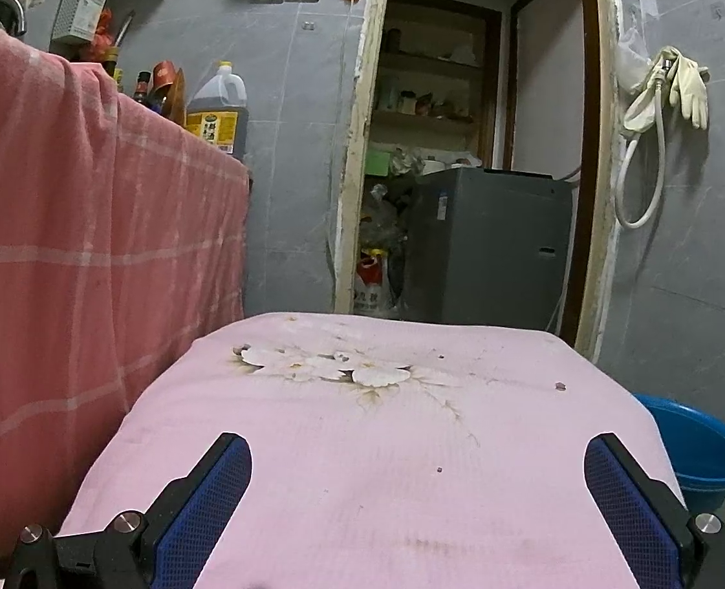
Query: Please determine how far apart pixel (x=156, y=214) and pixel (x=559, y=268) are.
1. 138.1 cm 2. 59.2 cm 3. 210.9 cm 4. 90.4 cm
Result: 1
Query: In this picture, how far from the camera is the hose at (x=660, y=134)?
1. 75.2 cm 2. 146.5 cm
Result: 1
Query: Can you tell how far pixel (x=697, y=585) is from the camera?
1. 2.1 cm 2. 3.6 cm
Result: 2
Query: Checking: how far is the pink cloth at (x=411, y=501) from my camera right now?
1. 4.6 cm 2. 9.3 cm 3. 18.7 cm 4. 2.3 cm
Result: 3
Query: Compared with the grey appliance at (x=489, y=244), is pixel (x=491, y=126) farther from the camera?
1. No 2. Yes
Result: 2
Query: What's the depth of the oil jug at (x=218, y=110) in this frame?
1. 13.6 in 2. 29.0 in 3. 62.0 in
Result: 2
